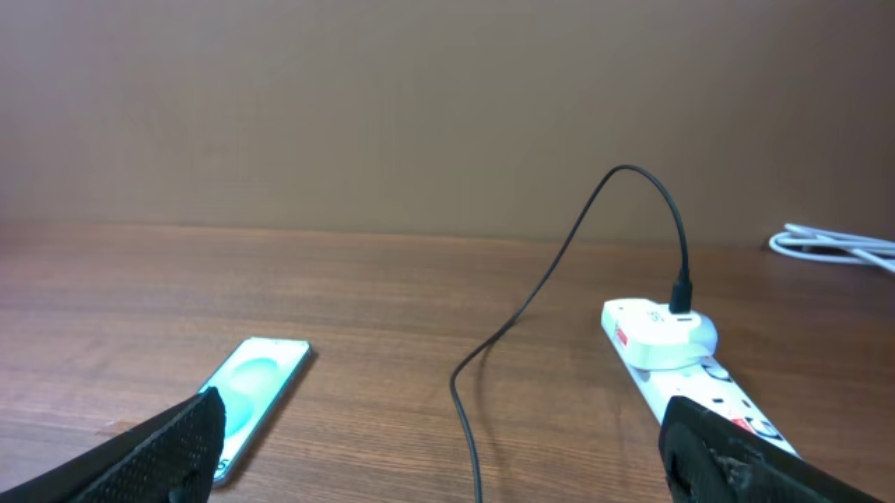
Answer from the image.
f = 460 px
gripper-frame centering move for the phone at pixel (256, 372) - 15.8 cm left and 17.9 cm down
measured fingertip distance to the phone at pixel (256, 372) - 33.1 cm
